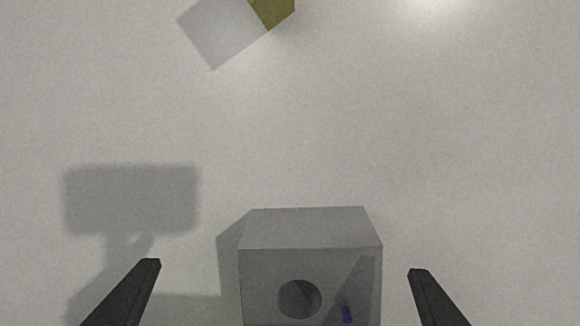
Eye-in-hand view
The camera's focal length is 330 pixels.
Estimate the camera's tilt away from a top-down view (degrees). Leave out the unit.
14

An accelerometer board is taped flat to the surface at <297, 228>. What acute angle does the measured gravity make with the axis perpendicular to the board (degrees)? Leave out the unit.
90

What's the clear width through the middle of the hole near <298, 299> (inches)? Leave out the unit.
0.9

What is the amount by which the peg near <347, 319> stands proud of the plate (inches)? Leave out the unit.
0.3

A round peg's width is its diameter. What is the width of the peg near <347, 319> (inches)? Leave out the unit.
0.2

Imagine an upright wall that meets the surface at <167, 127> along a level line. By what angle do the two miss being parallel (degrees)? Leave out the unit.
90

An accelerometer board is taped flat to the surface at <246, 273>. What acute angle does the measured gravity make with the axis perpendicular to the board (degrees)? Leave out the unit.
0

